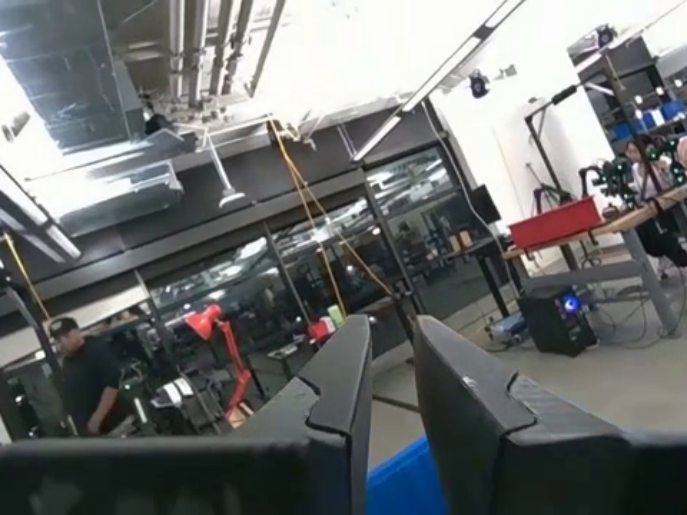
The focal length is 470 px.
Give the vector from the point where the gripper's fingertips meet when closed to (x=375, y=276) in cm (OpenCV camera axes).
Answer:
(35.6, 20.1, 520.6)

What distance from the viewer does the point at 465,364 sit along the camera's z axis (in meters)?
0.08

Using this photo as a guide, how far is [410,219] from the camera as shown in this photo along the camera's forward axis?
5486 millimetres

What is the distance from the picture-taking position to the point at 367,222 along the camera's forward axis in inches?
213.53

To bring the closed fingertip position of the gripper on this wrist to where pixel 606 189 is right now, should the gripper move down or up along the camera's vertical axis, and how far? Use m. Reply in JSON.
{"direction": "up", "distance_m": 0.546}

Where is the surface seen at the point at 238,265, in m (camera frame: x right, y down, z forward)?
(-1.141, 0.086, 5.137)

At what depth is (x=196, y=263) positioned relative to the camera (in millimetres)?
5085

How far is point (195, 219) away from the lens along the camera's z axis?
5.17 metres

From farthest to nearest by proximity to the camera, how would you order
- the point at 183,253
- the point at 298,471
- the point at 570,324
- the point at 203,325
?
1. the point at 183,253
2. the point at 570,324
3. the point at 203,325
4. the point at 298,471

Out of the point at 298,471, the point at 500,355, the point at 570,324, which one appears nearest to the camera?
the point at 298,471

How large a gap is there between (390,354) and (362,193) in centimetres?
188.2

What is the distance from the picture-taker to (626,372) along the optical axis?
289.2 centimetres

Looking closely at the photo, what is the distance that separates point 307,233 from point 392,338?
1544 mm

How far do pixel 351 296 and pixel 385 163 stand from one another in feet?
5.41

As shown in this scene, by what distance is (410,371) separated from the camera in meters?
4.84

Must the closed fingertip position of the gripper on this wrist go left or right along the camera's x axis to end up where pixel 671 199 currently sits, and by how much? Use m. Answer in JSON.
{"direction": "right", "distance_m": 2.324}

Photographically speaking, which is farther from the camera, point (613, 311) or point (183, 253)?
point (183, 253)

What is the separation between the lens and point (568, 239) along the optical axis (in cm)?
335.5

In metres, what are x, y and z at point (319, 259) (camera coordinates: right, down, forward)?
(-0.259, 0.024, 5.266)

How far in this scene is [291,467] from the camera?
0.115 ft

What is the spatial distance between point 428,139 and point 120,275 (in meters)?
3.84

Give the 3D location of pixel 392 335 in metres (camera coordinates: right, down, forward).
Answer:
(0.571, 0.895, 5.363)

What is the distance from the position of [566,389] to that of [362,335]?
133.78 inches

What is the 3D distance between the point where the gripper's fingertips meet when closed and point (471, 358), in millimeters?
29

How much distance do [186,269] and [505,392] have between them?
5.26 metres

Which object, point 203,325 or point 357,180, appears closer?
point 203,325

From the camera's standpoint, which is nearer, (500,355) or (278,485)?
(278,485)
